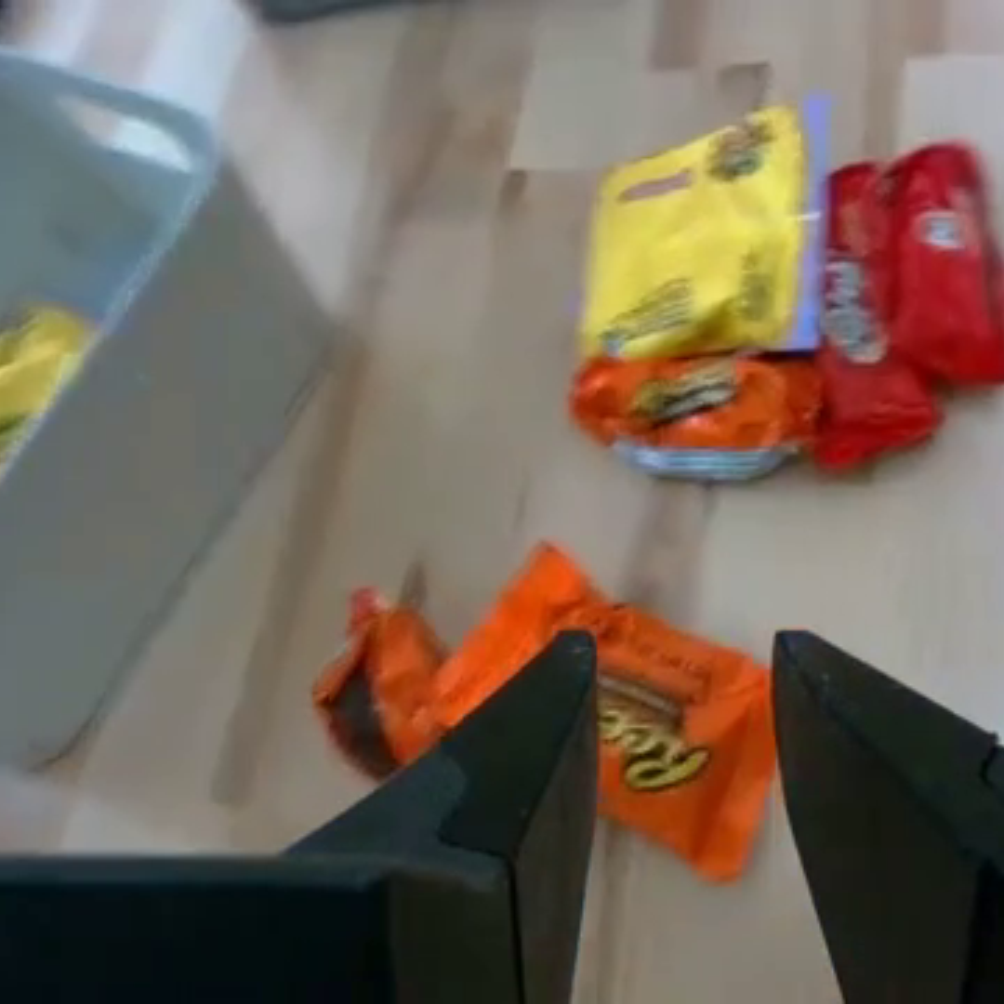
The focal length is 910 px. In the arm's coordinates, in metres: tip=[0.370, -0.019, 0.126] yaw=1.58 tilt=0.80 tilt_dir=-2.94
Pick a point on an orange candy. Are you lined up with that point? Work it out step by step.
Orange candy: pixel (640, 732)
Spot straight below the gripper: (746, 797)
Error right in the picture ≈ -0.024 m
Error up in the picture ≈ 0.014 m
Picture right, in the arm's axes = (cos(yaw), sin(yaw)) = (cos(1.58), sin(1.58)) = (-0.009, 1.000)
Picture up, in the arm's axes = (-sin(yaw), cos(yaw)) = (-1.000, -0.009)
Move = error right · picture right + error up · picture up = -0.024 · (-0.009, 1.000) + 0.014 · (-1.000, -0.009) = (-0.014, -0.024) m
Target = tip + move = (0.370, -0.019) + (-0.014, -0.024) = (0.356, -0.043) m
Distance to move = √((-0.014)² + (-0.024)²) = 0.028 m
Lined up (within 0.02 m)? 0.028 ≥ 0.02, so no
